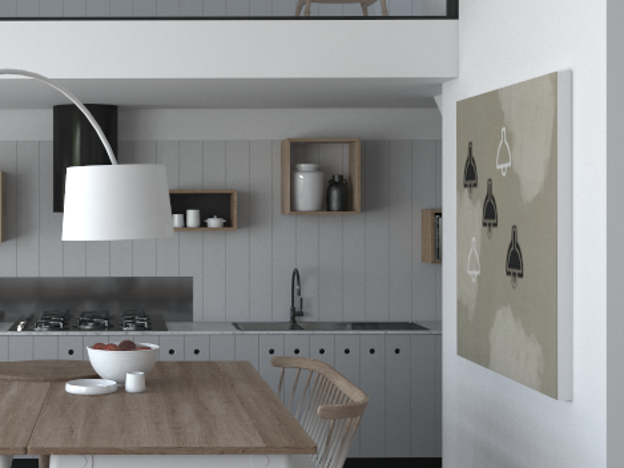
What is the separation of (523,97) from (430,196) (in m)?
3.06

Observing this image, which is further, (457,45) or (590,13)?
(457,45)

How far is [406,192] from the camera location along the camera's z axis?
7913 mm

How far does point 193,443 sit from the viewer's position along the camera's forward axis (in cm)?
383

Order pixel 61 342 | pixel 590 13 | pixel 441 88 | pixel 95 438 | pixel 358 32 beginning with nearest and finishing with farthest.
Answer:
pixel 95 438 → pixel 590 13 → pixel 358 32 → pixel 441 88 → pixel 61 342

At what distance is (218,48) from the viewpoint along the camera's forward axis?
19.0ft

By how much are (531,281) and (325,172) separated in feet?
10.3

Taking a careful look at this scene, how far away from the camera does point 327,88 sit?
6447mm

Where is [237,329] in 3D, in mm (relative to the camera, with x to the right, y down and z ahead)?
(-457, 586, 7282)

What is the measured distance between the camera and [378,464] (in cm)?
735

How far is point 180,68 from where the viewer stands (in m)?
5.77

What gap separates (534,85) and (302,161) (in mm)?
3162

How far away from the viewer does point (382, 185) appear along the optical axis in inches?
310

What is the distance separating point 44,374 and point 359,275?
3.13 meters

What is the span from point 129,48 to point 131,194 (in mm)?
1490

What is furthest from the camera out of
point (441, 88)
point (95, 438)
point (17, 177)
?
point (17, 177)

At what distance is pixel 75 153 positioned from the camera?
7.16 m

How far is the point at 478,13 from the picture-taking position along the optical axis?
5.67 m

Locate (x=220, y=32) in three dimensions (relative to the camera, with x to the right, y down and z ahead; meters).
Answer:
(-0.45, -1.00, 5.80)

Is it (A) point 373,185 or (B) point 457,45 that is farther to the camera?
(A) point 373,185

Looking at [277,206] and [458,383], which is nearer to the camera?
[458,383]

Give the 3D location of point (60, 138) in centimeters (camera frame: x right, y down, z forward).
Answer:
(-156, -59, 720)

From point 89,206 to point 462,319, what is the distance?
2.09 metres
